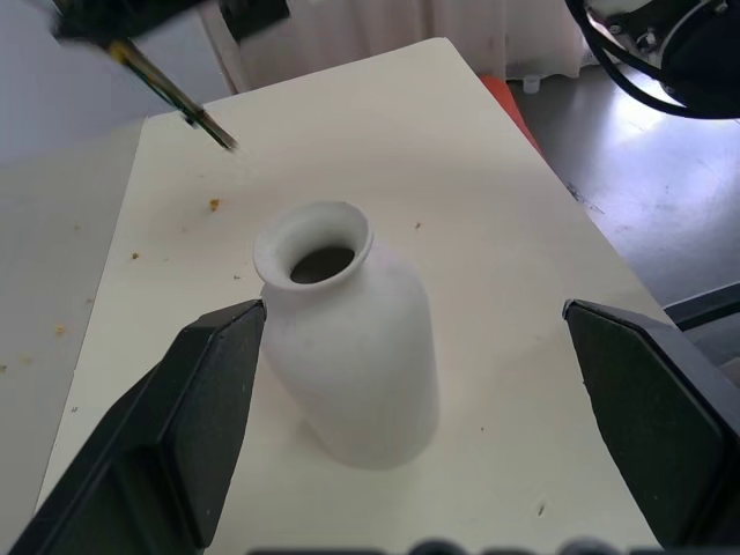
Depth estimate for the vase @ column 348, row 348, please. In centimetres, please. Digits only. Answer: 16.4
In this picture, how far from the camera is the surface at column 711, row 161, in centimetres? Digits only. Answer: 128.8
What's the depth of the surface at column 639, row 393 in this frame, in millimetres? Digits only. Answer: 76
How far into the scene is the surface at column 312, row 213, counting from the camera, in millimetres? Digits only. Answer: 176
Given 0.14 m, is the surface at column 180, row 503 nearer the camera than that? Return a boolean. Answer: true
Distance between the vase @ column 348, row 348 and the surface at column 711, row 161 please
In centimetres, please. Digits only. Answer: 153.7
